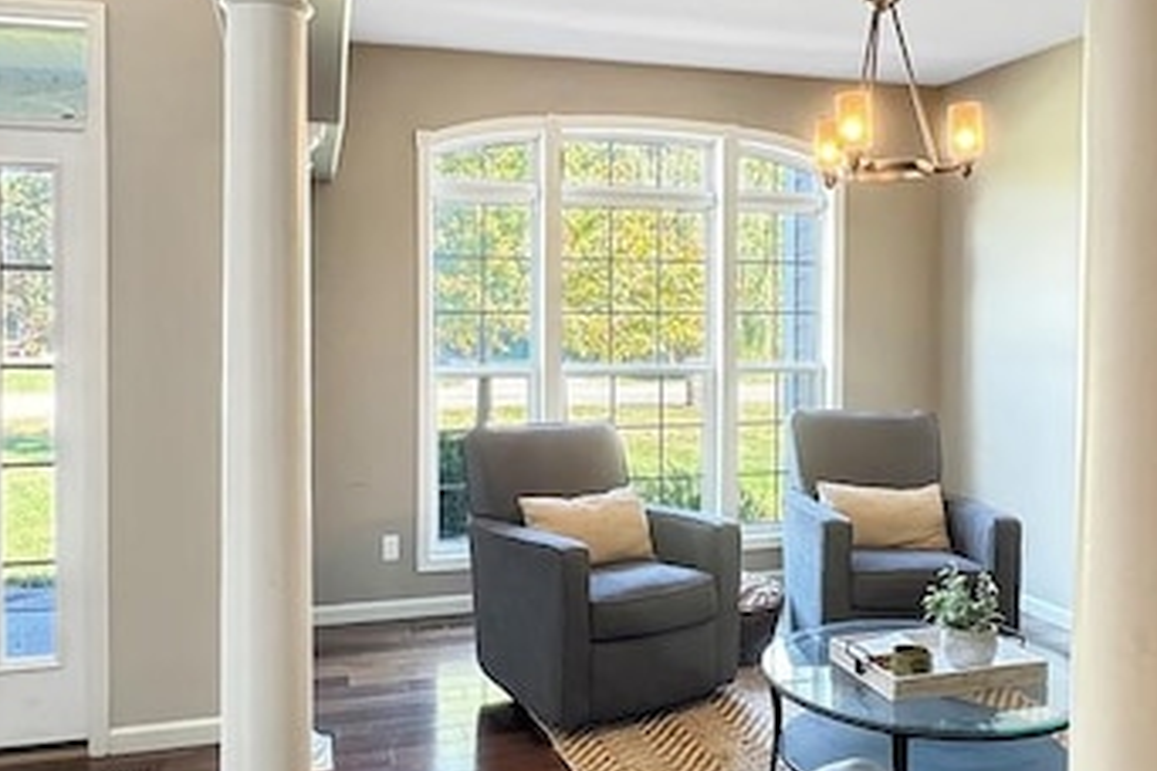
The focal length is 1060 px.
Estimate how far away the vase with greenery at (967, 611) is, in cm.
330.7
